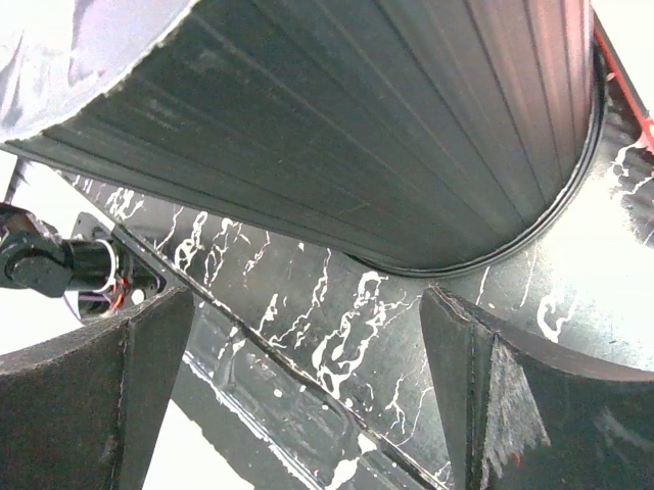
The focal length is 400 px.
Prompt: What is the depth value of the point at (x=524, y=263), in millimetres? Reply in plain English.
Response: From the lens, the point at (x=524, y=263) is about 277 millimetres away.

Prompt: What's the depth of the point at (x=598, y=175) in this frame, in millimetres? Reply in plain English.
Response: In this image, the depth of the point at (x=598, y=175) is roughly 258 millimetres.

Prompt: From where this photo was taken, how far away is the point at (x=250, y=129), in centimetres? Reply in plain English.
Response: Seen from the camera, the point at (x=250, y=129) lies at a depth of 8.5 centimetres.

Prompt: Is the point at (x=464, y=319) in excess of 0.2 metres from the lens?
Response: no

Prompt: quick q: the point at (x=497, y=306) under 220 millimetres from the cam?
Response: no

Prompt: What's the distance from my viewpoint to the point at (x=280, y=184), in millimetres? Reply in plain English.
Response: From the viewpoint of this photo, the point at (x=280, y=184) is 111 millimetres away.

